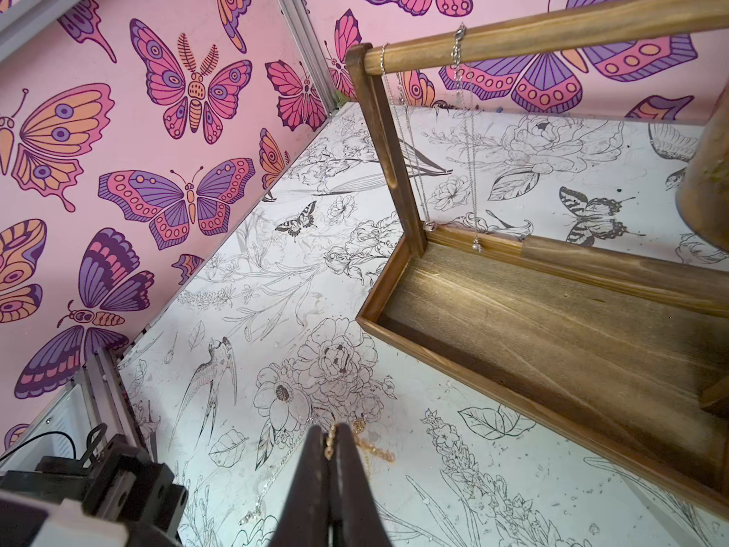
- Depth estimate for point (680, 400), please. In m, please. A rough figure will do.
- The depth is 0.28 metres.
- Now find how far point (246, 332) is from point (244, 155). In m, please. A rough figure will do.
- Somewhere around 0.39 metres.
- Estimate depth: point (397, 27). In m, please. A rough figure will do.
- Somewhere near 0.54 metres.
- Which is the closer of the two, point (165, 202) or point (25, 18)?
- That's point (25, 18).
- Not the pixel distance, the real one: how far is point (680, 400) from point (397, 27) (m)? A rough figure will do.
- About 0.60 metres apart.
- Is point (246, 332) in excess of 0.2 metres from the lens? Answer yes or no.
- yes
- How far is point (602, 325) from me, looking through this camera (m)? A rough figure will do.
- 0.32 metres or so.
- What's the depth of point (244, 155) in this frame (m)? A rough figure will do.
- Depth: 0.65 metres.
